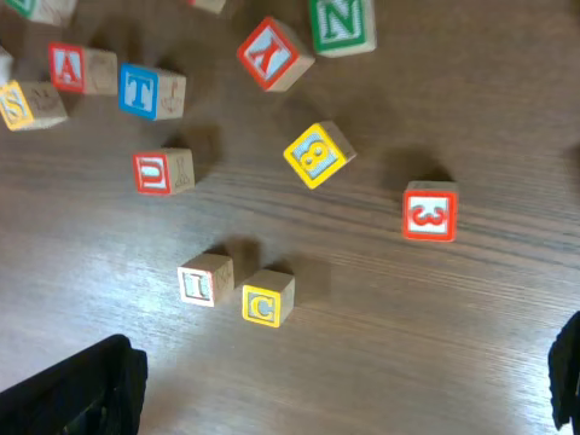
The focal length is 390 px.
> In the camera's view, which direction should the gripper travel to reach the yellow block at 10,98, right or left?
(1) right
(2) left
(2) left
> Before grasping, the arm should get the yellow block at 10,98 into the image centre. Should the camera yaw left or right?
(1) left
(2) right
(1) left
